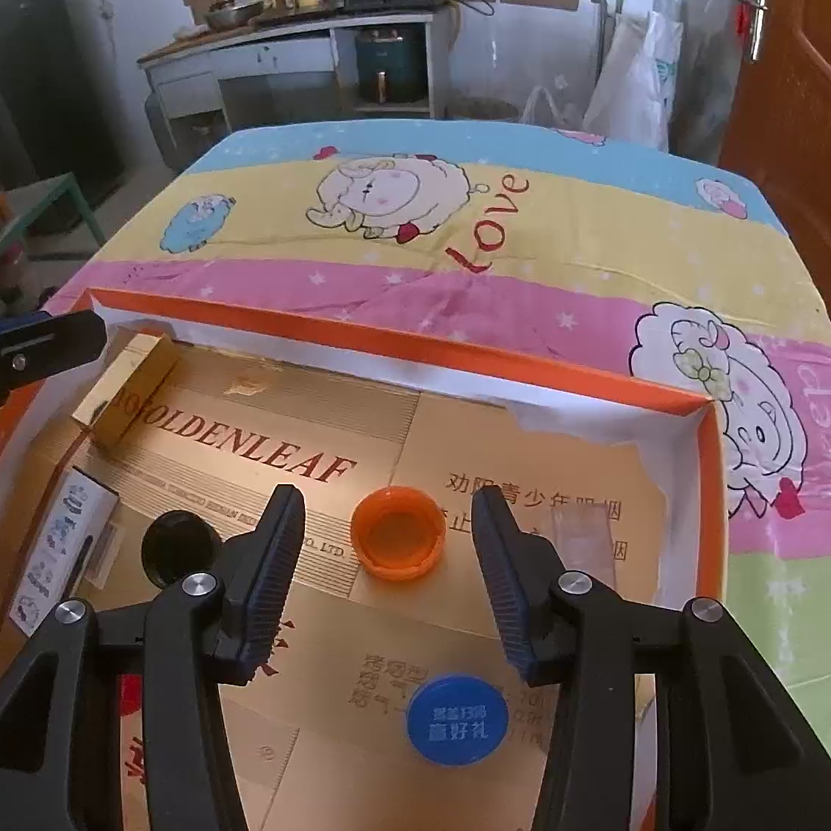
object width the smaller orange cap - 3.0 cm.
